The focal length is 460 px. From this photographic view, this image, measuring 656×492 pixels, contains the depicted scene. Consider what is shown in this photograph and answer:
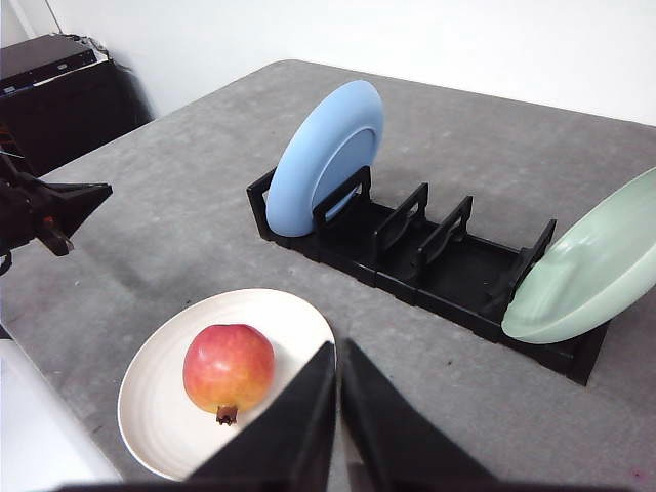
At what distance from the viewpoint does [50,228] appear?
0.447 m

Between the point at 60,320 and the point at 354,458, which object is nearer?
the point at 354,458

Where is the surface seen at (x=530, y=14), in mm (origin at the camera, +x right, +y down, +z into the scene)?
(296, -352, 714)

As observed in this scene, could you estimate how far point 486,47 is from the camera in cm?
78.6

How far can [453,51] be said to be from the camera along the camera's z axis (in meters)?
0.829

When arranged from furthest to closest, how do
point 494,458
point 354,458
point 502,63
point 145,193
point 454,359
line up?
point 502,63
point 145,193
point 454,359
point 494,458
point 354,458

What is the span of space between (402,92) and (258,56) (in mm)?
458

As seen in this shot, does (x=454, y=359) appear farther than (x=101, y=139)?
No

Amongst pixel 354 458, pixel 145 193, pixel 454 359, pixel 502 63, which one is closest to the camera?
pixel 354 458

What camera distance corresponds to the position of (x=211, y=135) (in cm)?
85.0

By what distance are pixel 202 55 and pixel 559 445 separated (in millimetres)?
1294

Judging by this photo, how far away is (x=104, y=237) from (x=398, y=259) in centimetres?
41.6

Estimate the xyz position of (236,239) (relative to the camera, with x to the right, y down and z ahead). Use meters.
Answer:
(-0.133, -0.007, 0.614)

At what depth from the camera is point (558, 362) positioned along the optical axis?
1.335 ft

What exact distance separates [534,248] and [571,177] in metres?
0.230

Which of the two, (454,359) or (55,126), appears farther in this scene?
(55,126)

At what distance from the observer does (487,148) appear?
0.703 m

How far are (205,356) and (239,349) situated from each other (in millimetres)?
29

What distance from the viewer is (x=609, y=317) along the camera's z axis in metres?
0.321

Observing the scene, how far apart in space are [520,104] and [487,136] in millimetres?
122

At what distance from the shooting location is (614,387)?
39.7 cm

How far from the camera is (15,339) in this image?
0.526 meters

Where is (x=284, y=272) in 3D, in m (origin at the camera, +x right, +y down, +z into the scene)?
(-0.063, 0.033, 0.555)
